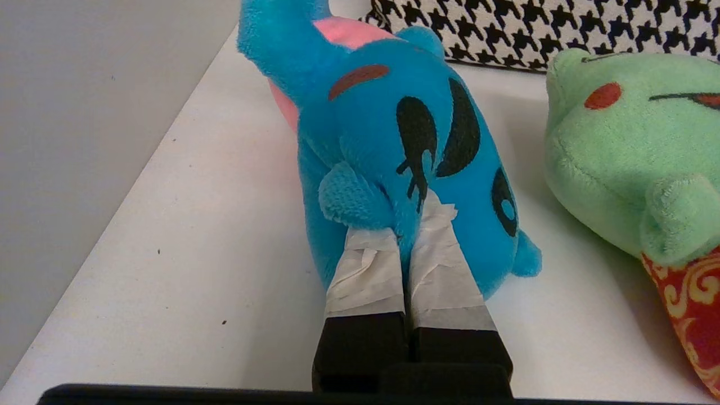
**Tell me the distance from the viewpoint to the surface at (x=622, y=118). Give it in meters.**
0.168

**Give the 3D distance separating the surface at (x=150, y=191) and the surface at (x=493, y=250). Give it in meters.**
0.210

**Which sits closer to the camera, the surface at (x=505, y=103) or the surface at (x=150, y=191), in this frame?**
surface at (x=150, y=191)

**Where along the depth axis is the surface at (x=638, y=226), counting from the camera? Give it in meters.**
0.170

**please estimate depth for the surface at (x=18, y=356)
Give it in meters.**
0.163

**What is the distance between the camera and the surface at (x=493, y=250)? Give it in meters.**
0.147

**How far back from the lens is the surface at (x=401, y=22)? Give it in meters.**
0.338

